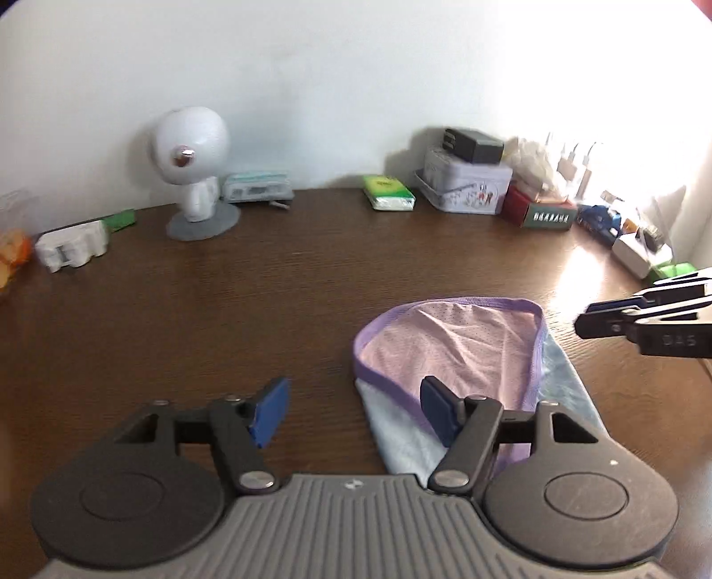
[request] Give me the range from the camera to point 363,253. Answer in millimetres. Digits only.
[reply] 304
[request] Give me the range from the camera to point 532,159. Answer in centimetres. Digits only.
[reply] 36.5
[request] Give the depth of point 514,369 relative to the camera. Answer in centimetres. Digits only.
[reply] 21.8
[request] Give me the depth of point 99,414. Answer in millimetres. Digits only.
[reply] 156
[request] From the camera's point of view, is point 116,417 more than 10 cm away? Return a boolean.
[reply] True
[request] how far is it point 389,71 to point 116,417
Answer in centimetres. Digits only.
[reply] 44.2
